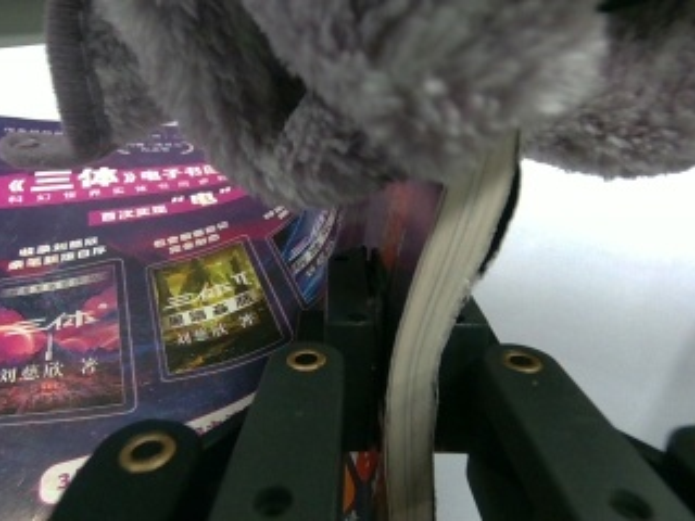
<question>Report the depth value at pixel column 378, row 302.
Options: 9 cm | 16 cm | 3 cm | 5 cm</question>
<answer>9 cm</answer>
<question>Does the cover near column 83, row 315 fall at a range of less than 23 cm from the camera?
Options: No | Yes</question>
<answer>Yes</answer>
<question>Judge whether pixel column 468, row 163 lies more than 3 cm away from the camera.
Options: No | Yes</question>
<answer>Yes</answer>
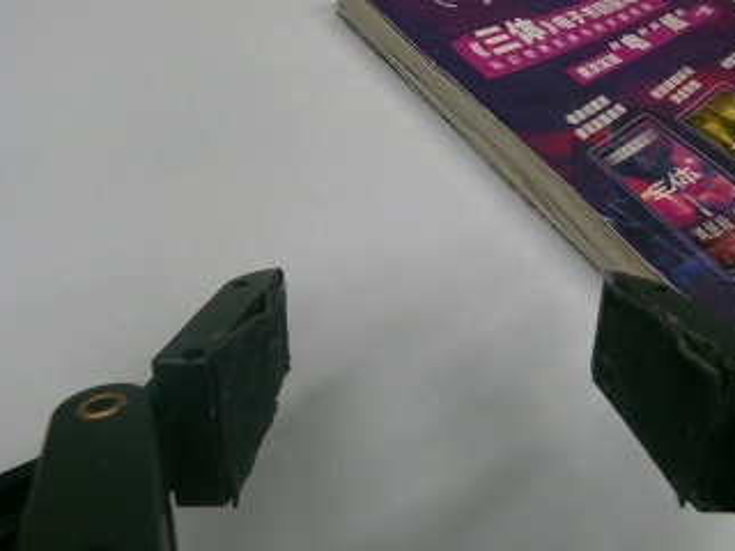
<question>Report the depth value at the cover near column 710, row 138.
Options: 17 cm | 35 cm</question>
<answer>17 cm</answer>
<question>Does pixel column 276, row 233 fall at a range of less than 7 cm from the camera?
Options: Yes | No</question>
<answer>No</answer>
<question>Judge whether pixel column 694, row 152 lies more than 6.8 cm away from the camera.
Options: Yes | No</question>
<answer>Yes</answer>
